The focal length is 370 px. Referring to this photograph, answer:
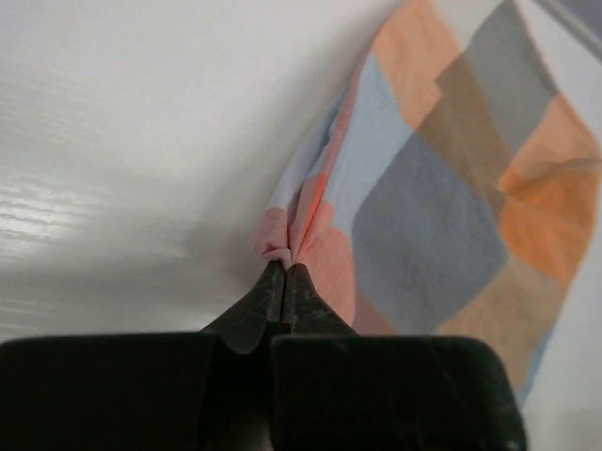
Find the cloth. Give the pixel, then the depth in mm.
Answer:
(423, 207), 245 mm

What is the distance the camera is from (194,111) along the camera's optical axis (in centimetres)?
18.3

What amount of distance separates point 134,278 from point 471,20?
0.313 meters

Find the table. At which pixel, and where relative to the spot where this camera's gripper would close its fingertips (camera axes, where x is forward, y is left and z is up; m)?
(141,141), offset (0.022, 0.070, 0.058)

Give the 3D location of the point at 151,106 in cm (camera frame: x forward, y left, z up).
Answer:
(17.4, 7.2, 5.9)

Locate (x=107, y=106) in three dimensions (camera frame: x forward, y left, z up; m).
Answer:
(0.165, 0.089, 0.056)

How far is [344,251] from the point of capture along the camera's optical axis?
0.689ft

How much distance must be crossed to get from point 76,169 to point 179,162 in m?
0.044

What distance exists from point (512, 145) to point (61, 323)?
0.336m

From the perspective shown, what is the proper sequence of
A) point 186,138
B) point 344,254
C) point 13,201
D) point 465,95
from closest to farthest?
point 13,201, point 186,138, point 344,254, point 465,95

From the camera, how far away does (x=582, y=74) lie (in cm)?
39.6

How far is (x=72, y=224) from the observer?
15.6cm

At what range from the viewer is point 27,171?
15.0 centimetres

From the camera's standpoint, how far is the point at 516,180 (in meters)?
0.306

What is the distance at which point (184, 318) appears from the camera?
175 millimetres

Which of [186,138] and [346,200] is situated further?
[346,200]

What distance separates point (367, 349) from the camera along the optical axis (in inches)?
1.32

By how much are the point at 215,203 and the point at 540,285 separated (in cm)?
28.3

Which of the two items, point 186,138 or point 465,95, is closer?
point 186,138
